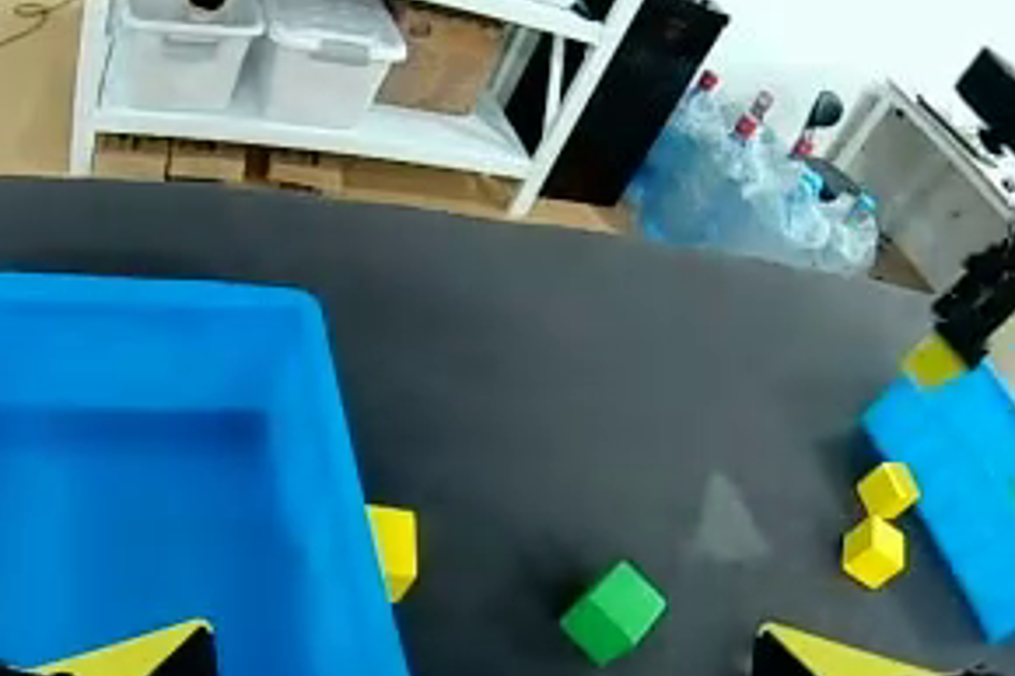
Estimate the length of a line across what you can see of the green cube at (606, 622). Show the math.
Actual span ≈ 4.2 cm
Endpoints: (581, 648), (648, 581)
Span in pixels = √((648 - 581)² + (648 - 581)²) = 95 px
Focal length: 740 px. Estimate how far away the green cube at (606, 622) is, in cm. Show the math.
Depth = focal length · actual span / span in pixels = 740 · 4.2 / 95 = 32.7 cm
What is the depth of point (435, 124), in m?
1.784
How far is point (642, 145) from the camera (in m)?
2.008
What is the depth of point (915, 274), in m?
2.837
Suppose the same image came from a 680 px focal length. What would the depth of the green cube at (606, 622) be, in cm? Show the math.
Depth = focal length · actual span / span in pixels = 680 · 4.2 / 95 = 30.1 cm
